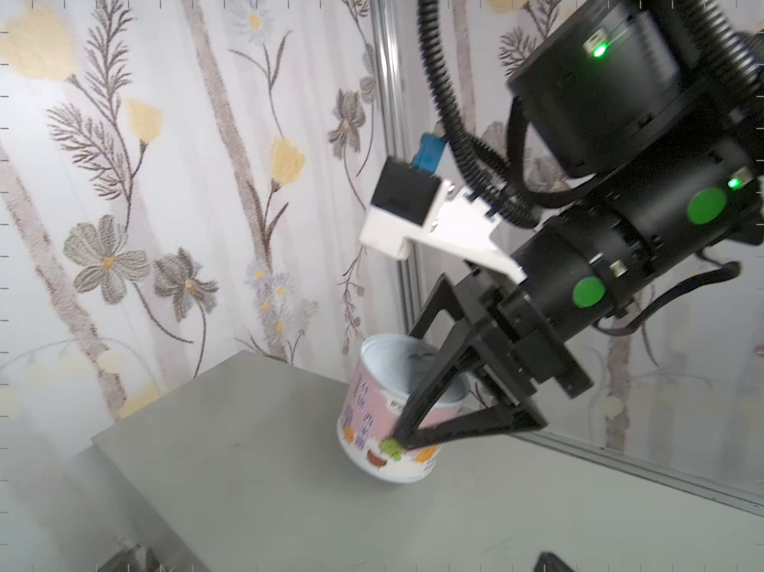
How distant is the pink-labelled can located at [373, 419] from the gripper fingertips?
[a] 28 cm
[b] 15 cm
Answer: [b] 15 cm
